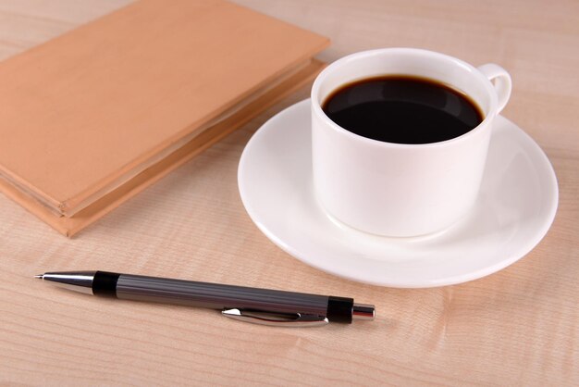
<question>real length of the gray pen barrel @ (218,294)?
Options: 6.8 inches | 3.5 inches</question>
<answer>3.5 inches</answer>
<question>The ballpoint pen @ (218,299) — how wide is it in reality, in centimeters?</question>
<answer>0.9 centimeters</answer>
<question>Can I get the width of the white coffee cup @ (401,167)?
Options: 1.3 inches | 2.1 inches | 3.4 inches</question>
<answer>3.4 inches</answer>
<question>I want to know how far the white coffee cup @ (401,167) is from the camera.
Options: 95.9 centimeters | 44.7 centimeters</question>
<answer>44.7 centimeters</answer>
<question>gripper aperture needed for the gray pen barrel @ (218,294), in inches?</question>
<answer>0.4 inches</answer>
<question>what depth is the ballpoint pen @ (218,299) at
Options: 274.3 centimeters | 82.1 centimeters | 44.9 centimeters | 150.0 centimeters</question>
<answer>44.9 centimeters</answer>
